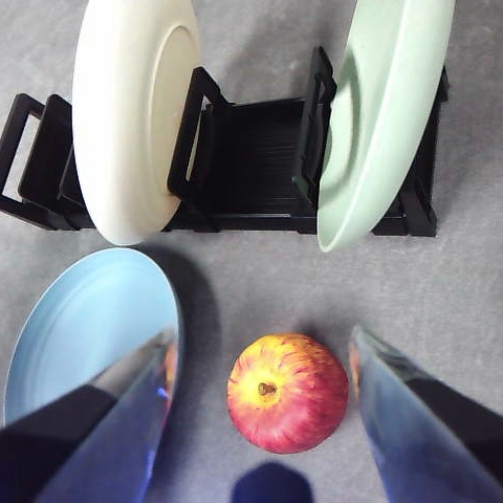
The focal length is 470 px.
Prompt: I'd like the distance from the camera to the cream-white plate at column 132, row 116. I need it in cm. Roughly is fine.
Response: 27 cm or so.

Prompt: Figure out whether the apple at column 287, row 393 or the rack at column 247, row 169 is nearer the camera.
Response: The closer one is the apple.

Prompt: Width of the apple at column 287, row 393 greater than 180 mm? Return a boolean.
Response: false

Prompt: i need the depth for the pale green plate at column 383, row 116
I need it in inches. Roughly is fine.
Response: 7 in from the camera.

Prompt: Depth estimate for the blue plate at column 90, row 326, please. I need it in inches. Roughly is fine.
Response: Estimated at 17 in.

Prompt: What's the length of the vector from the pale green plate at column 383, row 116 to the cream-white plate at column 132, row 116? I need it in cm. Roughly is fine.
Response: They're about 15 cm apart.

